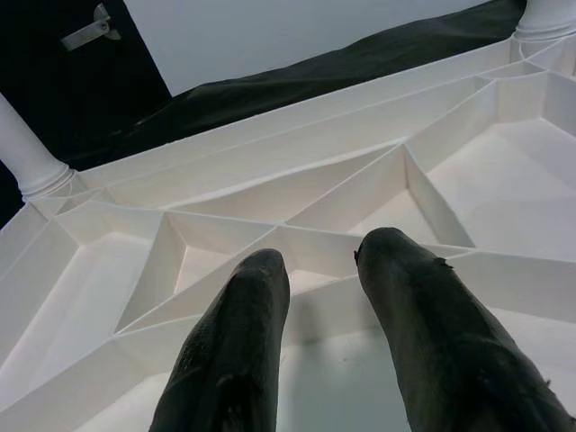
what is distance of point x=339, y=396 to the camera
About 15.4 centimetres.
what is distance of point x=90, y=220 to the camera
About 32.8 centimetres.
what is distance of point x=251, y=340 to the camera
About 6.4 centimetres.
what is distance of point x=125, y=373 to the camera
About 18.1 centimetres.
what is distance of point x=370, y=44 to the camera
About 57.1 centimetres.
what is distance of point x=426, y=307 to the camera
About 6.6 centimetres.
